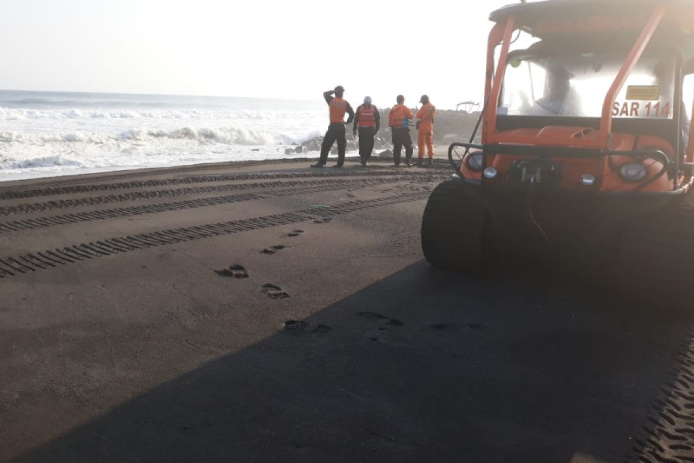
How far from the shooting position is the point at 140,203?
8.61 m

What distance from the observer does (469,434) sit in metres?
2.98

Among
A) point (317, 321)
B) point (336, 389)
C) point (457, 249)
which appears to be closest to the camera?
point (336, 389)

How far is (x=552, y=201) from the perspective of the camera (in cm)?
465

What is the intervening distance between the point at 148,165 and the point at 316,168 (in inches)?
169

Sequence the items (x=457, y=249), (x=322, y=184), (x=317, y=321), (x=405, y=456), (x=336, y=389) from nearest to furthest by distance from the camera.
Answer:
(x=405, y=456) → (x=336, y=389) → (x=317, y=321) → (x=457, y=249) → (x=322, y=184)

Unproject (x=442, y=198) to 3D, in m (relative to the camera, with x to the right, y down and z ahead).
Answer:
(0.83, -0.29, 5.46)

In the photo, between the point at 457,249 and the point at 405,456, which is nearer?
the point at 405,456

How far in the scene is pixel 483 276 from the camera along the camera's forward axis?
5414 mm

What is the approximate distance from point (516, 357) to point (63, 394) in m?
2.59

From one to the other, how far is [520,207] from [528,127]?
0.83m

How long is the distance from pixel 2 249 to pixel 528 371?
5.04 meters

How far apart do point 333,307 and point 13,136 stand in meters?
18.5

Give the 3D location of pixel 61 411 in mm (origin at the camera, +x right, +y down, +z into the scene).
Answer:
(-1409, 887, 3105)

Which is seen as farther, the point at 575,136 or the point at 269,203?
the point at 269,203

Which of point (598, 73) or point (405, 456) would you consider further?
point (598, 73)

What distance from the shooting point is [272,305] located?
472cm

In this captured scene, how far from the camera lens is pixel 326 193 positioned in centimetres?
998

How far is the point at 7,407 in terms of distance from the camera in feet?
10.2

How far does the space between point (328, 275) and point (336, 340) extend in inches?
59.8

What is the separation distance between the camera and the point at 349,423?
9.98ft

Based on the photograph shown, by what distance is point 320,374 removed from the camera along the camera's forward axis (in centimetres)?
358

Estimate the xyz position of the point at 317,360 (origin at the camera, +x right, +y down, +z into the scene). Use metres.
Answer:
(-0.17, 0.77, 3.77)
